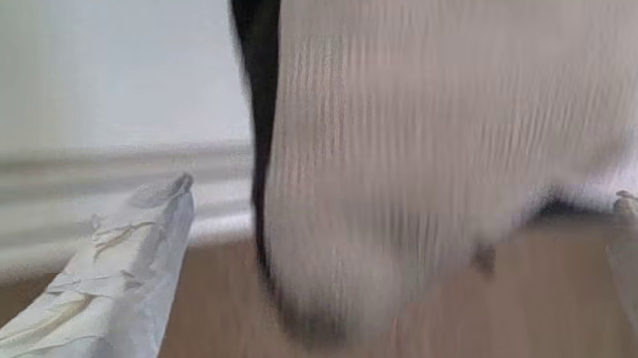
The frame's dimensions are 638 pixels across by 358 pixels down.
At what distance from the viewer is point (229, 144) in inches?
28.89

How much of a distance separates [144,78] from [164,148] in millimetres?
77

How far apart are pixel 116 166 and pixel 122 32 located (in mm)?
145

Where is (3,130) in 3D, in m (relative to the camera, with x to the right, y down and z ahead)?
(-0.289, -0.044, 0.575)

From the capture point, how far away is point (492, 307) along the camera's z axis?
1039 millimetres

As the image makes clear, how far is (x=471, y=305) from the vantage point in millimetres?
1039

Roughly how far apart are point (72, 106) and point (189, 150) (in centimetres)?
13.1

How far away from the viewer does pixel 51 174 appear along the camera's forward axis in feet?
1.960

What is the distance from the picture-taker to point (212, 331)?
0.746 meters

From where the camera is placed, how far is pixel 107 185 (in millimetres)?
631

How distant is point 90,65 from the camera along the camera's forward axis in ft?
2.094

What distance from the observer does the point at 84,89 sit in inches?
24.82

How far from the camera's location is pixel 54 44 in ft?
2.027

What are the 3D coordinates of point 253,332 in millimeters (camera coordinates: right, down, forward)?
(-84, 201, 782)

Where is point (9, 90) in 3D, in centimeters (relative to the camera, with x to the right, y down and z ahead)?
(-28.6, -8.1, 58.4)
